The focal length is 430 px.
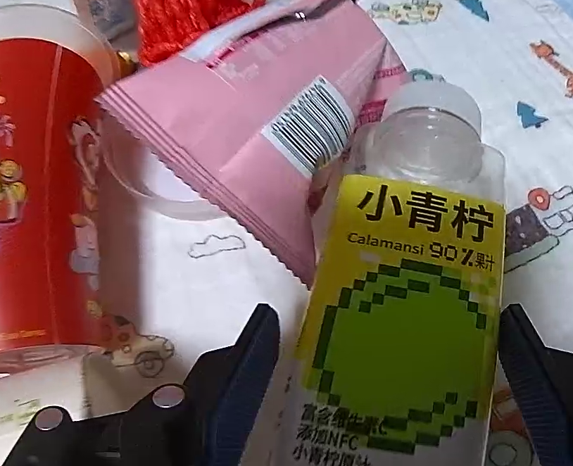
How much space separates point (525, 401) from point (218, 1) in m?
0.177

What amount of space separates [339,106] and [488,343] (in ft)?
0.270

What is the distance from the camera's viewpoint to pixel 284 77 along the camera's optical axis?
0.123m

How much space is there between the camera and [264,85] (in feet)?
0.393

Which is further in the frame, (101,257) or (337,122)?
(101,257)

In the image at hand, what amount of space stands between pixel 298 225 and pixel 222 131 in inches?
1.33

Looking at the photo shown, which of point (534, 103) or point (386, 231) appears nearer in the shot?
point (386, 231)

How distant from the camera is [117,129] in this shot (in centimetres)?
19.8

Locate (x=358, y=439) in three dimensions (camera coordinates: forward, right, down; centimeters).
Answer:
(9.1, 1.4, 4.8)

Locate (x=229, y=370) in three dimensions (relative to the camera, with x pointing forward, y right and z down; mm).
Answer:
(92, -13, 30)

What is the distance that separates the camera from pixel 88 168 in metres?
0.144

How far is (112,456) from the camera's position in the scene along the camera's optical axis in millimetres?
74

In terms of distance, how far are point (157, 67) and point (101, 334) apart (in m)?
0.085

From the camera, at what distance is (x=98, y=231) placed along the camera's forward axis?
175 mm

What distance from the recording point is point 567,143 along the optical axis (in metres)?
0.175

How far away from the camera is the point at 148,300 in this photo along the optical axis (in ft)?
0.524

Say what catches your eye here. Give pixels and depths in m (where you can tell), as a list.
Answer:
- empty clear bottle (407, 322)
- red drink cup (13, 203): 0.113 m
- pink pouch (260, 118): 0.118 m

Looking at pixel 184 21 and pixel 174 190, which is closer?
pixel 184 21
